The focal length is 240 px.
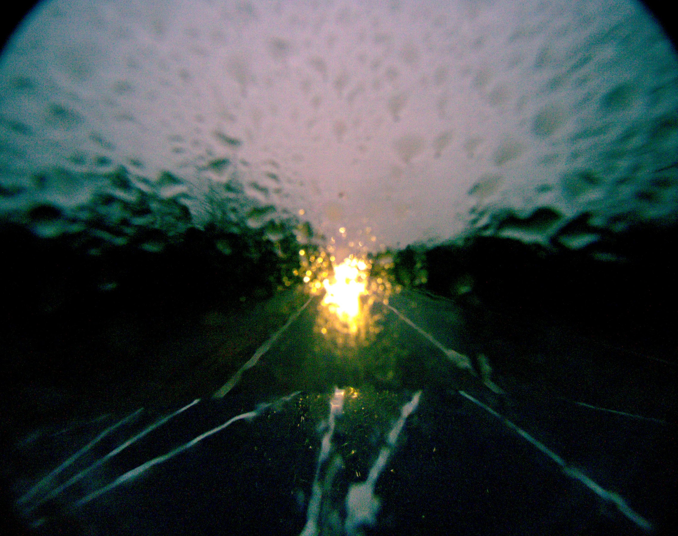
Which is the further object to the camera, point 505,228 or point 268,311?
point 505,228

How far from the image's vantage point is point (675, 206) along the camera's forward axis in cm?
663

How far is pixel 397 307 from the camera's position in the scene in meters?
9.71

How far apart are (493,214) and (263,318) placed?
13700mm

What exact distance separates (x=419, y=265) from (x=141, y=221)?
136 feet

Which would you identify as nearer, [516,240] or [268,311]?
[268,311]

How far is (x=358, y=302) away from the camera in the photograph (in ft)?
36.8

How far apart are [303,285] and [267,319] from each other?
60.0 feet

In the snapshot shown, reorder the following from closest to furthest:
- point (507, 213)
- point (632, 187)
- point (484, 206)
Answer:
point (632, 187)
point (507, 213)
point (484, 206)

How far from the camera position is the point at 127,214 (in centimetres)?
3018

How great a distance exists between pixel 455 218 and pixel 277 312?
13504mm

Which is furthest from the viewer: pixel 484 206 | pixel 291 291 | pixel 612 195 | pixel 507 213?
pixel 291 291

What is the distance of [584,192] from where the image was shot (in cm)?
867

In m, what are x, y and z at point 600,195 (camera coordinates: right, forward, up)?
(9.08, 8.31, 2.62)

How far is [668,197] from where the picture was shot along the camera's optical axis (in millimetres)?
7276

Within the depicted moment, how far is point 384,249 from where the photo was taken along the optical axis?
2867 millimetres

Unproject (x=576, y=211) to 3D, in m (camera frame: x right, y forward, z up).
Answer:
(9.05, 9.11, 2.28)

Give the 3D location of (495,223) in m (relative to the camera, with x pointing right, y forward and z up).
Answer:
(8.56, 13.17, 2.59)

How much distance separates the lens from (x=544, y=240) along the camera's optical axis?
12.3m

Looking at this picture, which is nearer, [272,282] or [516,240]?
[516,240]

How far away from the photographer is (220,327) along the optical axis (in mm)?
8149

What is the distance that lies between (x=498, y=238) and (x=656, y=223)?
607 cm

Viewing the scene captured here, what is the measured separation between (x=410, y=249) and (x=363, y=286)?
52.9 meters
